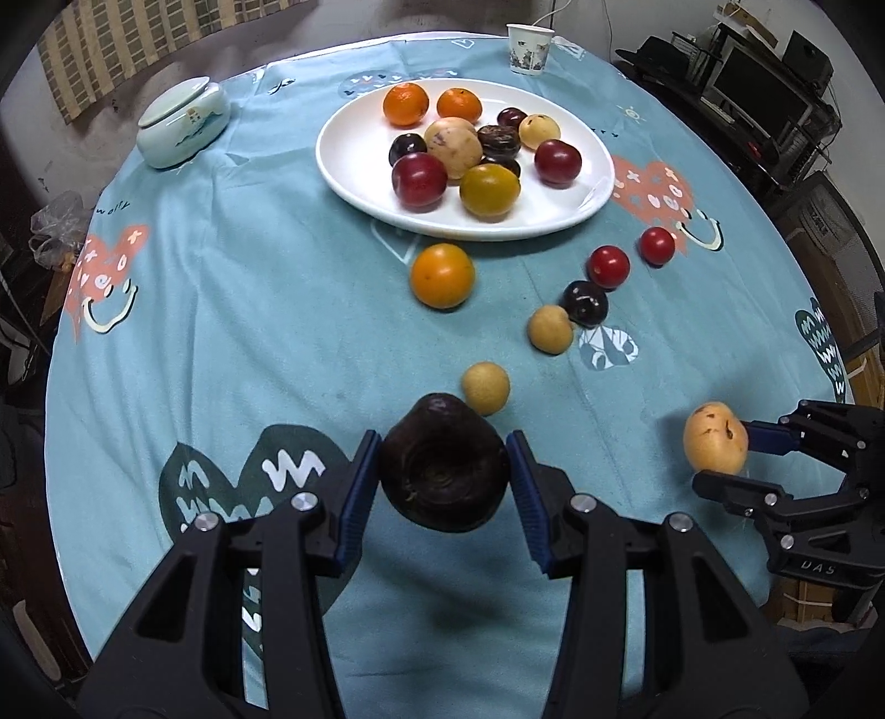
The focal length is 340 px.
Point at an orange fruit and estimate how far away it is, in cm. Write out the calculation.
Pixel: (442, 276)
Edge pixels: (418, 300), (465, 253)
Size in the image = √((465 - 418)² + (300 - 253)²) = 66 px
Actual size ≈ 3.9 cm
Distance from the camera = focal length · actual size / size in the image = 340 · 3.9 / 66 = 20.1 cm
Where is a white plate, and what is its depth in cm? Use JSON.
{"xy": [354, 165], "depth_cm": 24.8}
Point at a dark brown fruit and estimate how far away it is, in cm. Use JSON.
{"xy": [445, 470], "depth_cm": 10.7}
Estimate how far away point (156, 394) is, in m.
0.17
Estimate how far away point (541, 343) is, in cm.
19.0
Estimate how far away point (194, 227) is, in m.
0.23
